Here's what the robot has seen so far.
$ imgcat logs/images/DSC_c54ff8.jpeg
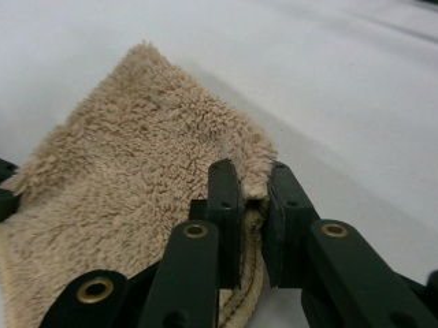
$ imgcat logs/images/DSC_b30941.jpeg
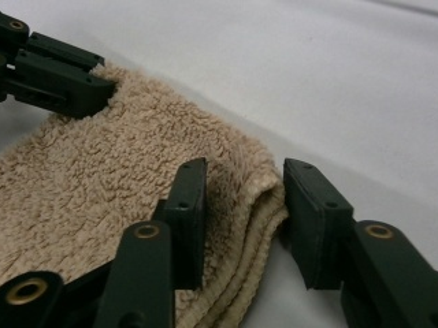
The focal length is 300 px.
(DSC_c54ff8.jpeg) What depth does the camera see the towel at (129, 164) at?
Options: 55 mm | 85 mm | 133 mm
133 mm
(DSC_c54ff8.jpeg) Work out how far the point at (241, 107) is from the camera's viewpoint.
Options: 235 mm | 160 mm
160 mm
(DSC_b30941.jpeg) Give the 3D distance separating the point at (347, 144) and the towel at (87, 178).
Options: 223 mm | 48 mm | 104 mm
104 mm
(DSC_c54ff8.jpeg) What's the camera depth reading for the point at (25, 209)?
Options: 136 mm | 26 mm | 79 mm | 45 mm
136 mm
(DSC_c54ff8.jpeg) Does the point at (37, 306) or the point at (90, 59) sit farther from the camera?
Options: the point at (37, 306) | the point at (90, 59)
the point at (90, 59)
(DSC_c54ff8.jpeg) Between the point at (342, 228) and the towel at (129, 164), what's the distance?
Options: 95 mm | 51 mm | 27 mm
95 mm
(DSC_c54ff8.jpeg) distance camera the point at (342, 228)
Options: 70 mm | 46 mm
70 mm
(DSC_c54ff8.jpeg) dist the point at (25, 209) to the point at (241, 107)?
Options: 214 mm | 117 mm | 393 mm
117 mm
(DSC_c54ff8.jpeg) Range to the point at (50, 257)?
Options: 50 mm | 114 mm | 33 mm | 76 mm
114 mm
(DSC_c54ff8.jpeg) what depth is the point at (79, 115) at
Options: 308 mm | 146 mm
146 mm
